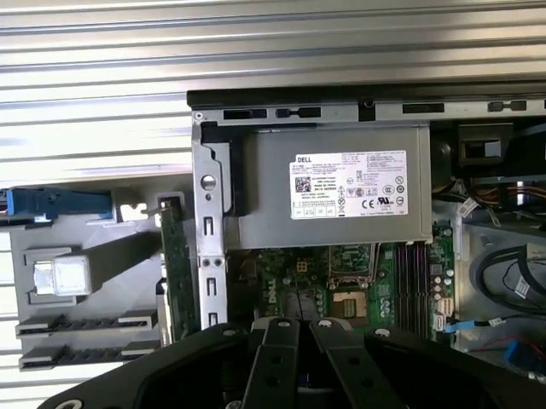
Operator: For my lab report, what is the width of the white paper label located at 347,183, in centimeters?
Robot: 4.3 centimeters
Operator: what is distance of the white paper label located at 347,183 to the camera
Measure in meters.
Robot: 0.223 meters
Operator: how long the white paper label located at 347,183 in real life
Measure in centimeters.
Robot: 7.7 centimeters
